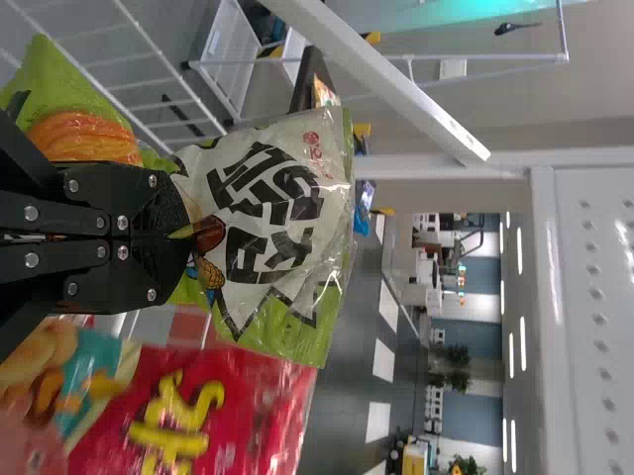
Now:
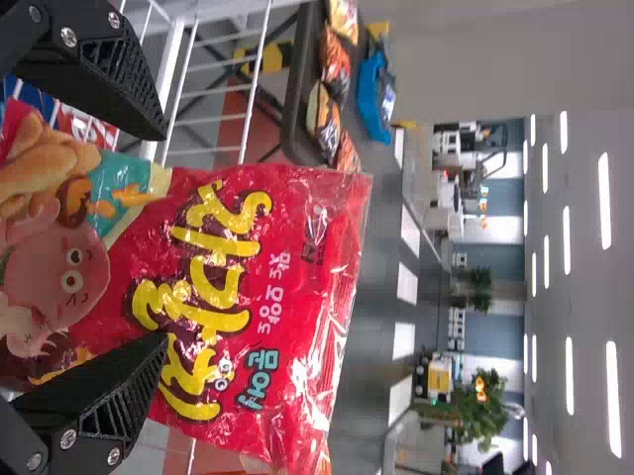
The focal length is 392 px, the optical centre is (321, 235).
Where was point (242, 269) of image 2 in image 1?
[189, 465]
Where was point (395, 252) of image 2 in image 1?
[372, 327]
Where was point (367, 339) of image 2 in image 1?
[339, 419]
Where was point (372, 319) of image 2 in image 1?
[346, 397]
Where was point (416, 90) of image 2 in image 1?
[395, 181]
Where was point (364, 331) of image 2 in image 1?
[336, 409]
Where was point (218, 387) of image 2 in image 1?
out of view
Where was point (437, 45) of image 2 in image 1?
[414, 145]
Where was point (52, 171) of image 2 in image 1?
[30, 361]
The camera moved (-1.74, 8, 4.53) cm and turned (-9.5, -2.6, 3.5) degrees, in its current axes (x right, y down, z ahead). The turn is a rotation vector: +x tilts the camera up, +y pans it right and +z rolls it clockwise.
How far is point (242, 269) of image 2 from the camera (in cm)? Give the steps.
In image 1: (189, 465)
Lens distortion: small
Corrected for the turn = (189, 465) rotated by (9.5, 2.6, -3.5) degrees = (229, 389)
Parallax in y = 389 - 269 = 120 px
Pixels from centre = 389 - 235 = 154 px
Depth = (focal length × move down - pixels from centre × move ahead) / parallax = (392 × 8 - 154 × 4.53) / 120 = (3136 - 697.62) / 120 = 2438.38 / 120 = 20.3 cm
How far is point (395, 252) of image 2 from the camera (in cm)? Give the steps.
In image 1: (372, 327)
Lens distortion: small
Corrected for the turn = (372, 327) rotated by (9.5, 2.6, -3.5) degrees = (392, 257)
Parallax in y = 257 - 252 = 5 px, too small to triangulate
Estimated depth ≈ 539.3 cm
